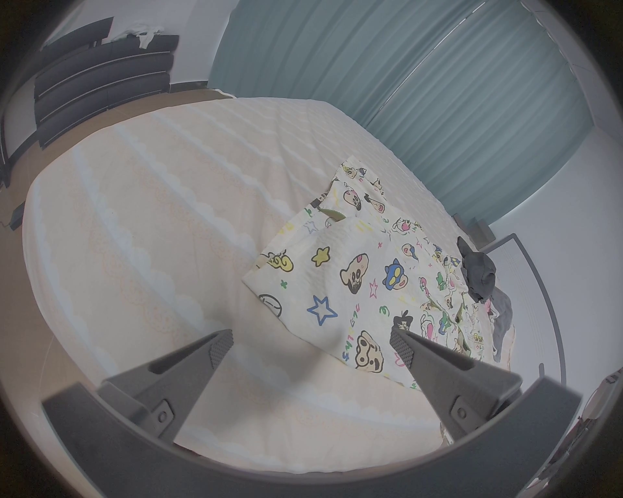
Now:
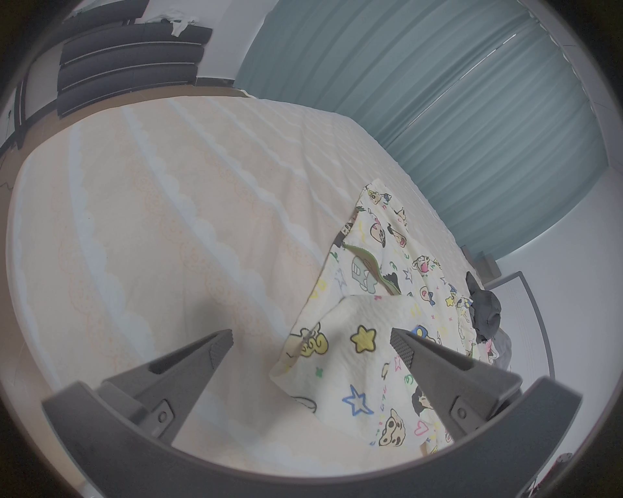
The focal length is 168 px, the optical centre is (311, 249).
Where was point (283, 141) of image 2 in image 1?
[260, 134]
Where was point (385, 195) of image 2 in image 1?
[361, 169]
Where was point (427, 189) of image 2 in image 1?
[412, 162]
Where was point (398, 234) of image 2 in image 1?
[376, 202]
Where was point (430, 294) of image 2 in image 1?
[412, 250]
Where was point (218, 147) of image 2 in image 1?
[205, 147]
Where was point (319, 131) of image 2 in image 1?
[294, 120]
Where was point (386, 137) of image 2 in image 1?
[365, 116]
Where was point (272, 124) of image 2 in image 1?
[249, 121]
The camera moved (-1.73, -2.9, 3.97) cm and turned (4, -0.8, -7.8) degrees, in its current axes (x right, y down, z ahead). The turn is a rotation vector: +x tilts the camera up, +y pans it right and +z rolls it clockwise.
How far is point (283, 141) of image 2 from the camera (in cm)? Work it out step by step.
In image 1: (260, 134)
Lens distortion: too large to triangulate
Depth by eye: about 26.7 cm
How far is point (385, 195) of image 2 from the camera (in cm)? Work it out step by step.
In image 1: (361, 169)
Lens distortion: too large to triangulate
Depth by eye: about 35.8 cm
